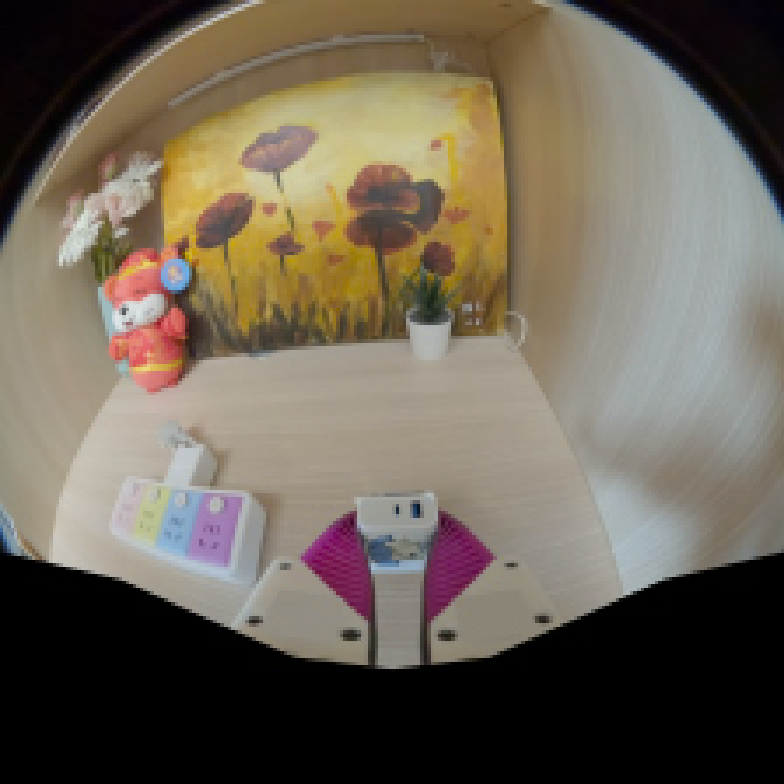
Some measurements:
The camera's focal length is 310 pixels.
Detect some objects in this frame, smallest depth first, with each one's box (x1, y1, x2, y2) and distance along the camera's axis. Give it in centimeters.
- colorful power strip: [108, 476, 266, 584], 18.8 cm
- yellow flower painting: [161, 74, 508, 357], 33.1 cm
- red plush bear: [105, 248, 186, 392], 33.5 cm
- small potted plant: [399, 242, 458, 360], 35.9 cm

